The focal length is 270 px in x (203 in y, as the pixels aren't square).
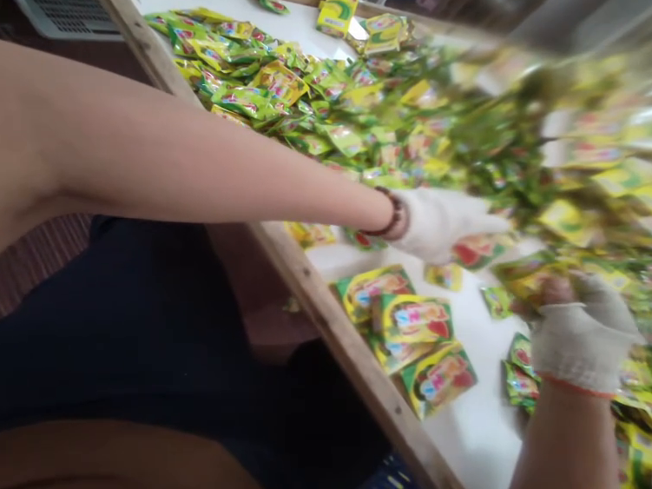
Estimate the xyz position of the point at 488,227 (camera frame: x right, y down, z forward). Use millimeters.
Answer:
(157, -22, 255)

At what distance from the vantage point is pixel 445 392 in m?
0.283

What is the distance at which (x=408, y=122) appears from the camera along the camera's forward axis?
35.3cm

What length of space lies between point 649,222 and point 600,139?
0.191 metres

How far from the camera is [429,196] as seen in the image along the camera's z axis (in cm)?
24.5

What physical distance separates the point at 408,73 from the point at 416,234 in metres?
0.449

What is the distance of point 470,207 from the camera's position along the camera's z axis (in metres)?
0.253

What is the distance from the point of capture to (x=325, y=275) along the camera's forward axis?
0.944 feet

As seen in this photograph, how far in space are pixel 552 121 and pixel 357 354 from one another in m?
0.539

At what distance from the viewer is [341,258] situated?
30.4 centimetres

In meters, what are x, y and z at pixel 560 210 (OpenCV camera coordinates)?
(0.397, -0.075, 0.437)

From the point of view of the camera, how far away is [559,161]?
406 millimetres

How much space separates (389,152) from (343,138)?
6.7 centimetres

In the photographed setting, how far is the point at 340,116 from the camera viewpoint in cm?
33.9

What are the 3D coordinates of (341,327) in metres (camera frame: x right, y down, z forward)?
(0.015, 0.096, 0.254)

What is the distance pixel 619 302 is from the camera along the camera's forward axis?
0.755ft

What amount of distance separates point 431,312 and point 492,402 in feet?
0.578
